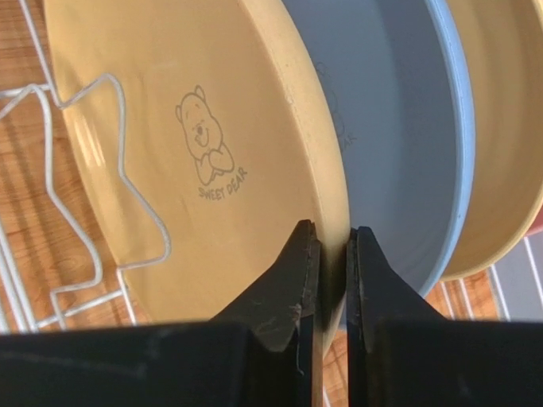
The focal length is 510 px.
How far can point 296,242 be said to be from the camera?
0.122m

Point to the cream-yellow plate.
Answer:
[192, 115]

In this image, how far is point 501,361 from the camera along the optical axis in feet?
0.104

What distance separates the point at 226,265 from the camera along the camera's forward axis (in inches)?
7.51

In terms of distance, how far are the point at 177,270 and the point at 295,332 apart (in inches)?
5.98

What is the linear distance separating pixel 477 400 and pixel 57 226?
286 mm

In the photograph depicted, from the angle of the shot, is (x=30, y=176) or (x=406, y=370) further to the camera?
(x=30, y=176)

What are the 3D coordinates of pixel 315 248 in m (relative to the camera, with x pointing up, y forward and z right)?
(-0.010, 0.117, 0.010)

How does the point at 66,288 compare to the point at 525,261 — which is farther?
the point at 525,261

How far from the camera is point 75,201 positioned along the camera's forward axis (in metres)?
0.293

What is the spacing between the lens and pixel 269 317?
3.22 inches

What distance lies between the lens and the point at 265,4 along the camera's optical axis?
4.62 inches

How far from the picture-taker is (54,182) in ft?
0.949

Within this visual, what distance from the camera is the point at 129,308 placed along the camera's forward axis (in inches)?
11.71

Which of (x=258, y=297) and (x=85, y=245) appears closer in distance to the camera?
(x=258, y=297)

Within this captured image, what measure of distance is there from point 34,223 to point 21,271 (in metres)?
0.025

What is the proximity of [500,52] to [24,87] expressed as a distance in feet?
0.789

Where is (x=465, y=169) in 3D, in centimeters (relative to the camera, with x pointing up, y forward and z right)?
(1.0, 15.0, 5.9)
